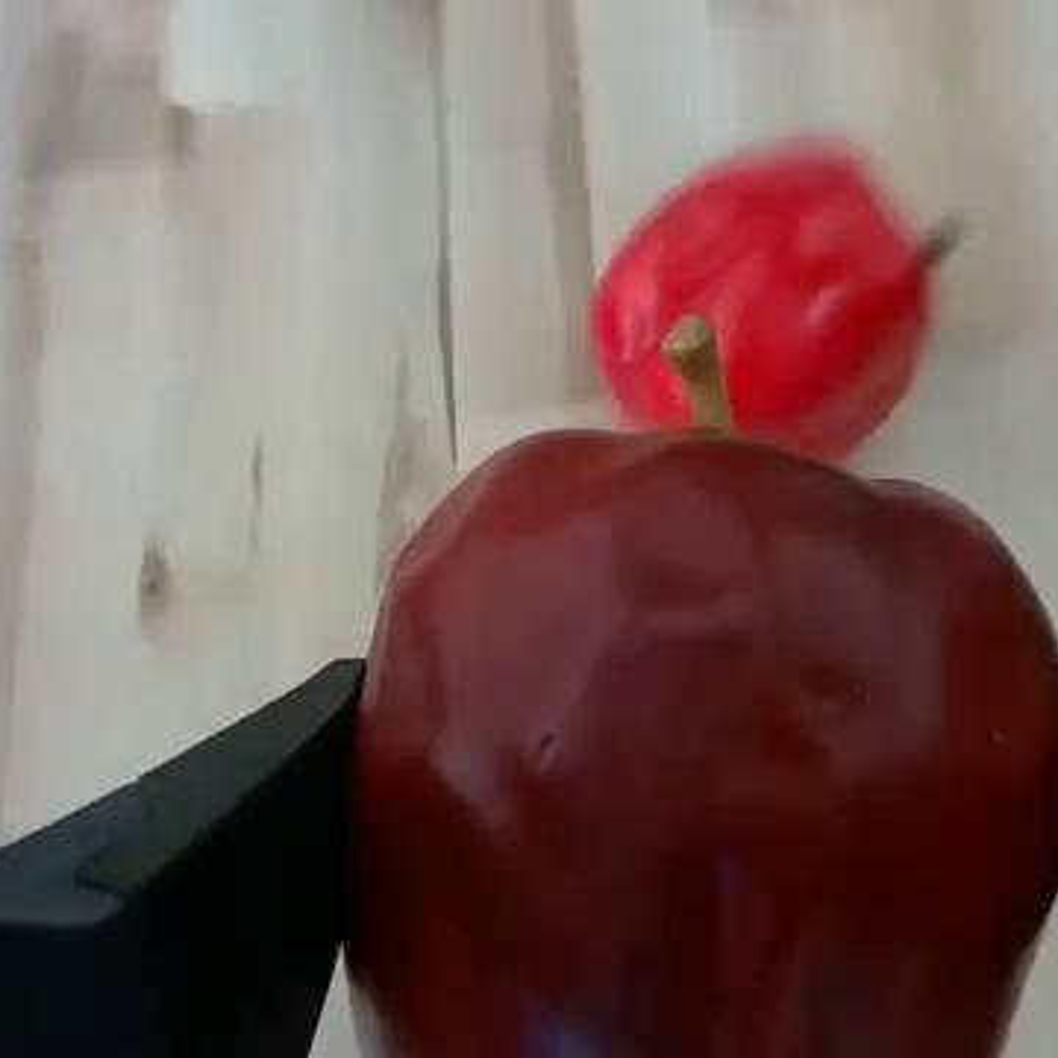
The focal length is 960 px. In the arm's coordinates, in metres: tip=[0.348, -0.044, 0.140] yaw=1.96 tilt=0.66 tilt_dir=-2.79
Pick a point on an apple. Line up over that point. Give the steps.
Apple: at (706, 739)
Spot straight below the gripper: (707, 704)
Error right in the image ≈ -0.004 m
Error up in the image ≈ -0.007 m
Image right, in the arm's axes = (cos(yaw), sin(yaw)) = (cos(1.96), sin(1.96)) = (-0.379, 0.925)
Image up, in the arm's axes = (-sin(yaw), cos(yaw)) = (-0.925, -0.379)
Move = error right · image right + error up · image up = -0.004 · (-0.379, 0.925) + (-0.007) · (-0.925, -0.379) = (0.008, -0.001) m
Target = tip + move = (0.348, -0.044) + (0.008, -0.001) = (0.356, -0.045) m
Length of the move = √(0.008² + (-0.001)²) = 0.008 m
Already lined up (within 0.02 m)? 0.008 < 0.02, so yes
